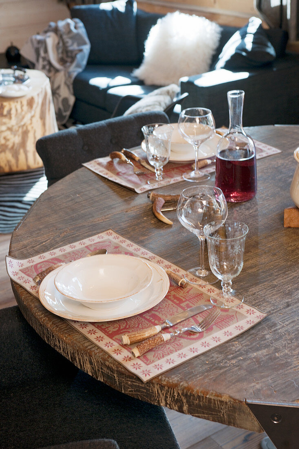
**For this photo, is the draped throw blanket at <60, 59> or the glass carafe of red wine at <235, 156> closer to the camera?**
The glass carafe of red wine.

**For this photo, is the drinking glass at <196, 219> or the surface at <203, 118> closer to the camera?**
The drinking glass at <196, 219>.

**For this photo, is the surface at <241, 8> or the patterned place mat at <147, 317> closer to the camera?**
The patterned place mat at <147, 317>.

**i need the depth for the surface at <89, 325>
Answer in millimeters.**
About 1379 millimeters.

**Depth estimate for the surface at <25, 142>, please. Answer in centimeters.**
About 390.3 centimeters.

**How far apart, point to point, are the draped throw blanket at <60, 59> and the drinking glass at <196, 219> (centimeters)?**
About 363.9 centimeters.

